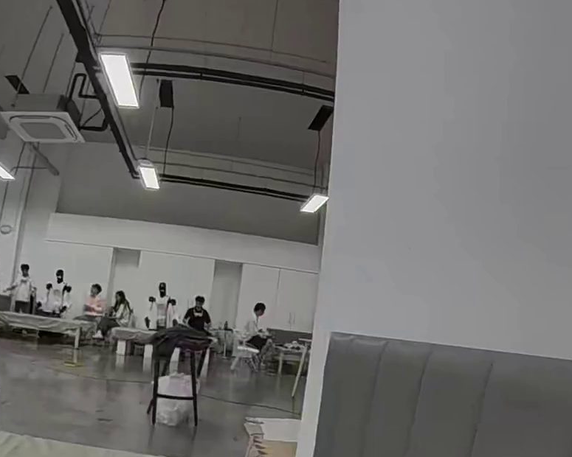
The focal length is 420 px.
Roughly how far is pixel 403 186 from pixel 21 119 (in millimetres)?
5782

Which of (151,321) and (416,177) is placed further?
(151,321)

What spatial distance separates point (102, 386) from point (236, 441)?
2043mm

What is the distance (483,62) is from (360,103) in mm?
746

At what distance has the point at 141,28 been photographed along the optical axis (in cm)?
594.0

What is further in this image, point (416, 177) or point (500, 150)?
point (416, 177)

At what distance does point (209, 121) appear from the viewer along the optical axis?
26.823 ft

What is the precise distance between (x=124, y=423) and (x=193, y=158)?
6.390 meters

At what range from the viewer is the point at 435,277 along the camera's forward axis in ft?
2.491

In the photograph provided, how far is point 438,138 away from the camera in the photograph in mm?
849

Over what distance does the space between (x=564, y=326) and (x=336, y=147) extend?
1.311 m

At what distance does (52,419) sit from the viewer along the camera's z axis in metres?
2.435

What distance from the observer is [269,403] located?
172.85 inches

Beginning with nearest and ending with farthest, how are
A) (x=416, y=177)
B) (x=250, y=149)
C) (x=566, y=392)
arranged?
(x=566, y=392)
(x=416, y=177)
(x=250, y=149)

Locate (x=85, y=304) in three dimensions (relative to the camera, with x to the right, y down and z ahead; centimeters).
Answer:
(-353.5, 122.5, 674.9)

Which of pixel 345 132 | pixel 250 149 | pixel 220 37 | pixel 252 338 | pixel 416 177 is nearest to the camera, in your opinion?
pixel 416 177

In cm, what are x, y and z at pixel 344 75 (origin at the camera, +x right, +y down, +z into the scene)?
(24.9, -64.7, 171.0)

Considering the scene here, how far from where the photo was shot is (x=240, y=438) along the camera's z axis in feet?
9.186

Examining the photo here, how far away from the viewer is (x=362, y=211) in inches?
48.92

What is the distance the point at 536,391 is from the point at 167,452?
2.418m

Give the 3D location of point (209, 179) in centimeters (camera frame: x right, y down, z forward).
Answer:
(-147.6, -100.0, 827.0)

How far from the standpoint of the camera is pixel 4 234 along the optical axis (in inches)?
266.92

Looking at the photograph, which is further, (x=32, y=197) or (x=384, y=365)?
(x=32, y=197)
